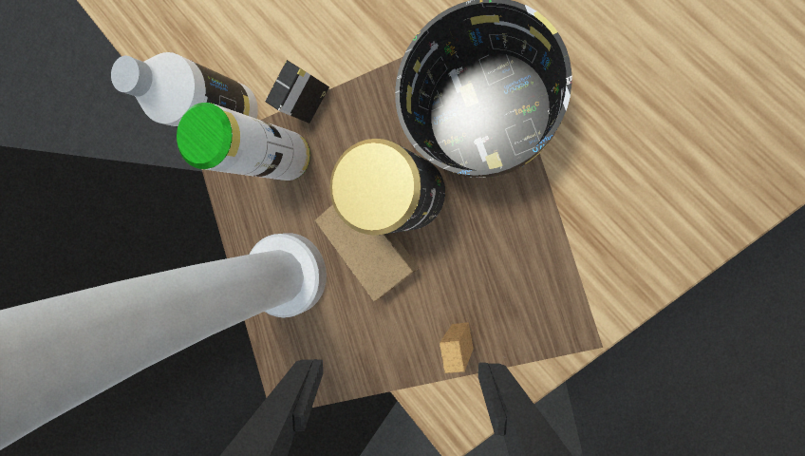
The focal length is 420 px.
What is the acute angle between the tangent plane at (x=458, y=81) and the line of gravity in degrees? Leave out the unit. 90
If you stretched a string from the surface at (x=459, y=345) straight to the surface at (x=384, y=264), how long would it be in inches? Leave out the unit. 4
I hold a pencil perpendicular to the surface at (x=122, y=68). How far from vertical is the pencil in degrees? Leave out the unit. 0
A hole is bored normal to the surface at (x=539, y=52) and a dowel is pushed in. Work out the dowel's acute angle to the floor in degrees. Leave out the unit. 6
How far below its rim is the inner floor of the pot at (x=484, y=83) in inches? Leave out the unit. 3
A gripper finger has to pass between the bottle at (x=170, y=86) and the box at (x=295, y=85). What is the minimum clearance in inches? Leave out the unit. 2
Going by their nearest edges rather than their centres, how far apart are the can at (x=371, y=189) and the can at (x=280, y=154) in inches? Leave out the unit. 3
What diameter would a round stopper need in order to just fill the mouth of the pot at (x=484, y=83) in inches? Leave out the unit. 5
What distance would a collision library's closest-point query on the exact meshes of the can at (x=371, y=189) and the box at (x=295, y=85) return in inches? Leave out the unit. 4
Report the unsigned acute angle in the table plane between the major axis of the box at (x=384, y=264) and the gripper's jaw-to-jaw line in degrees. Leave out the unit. 50
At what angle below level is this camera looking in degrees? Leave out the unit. 74
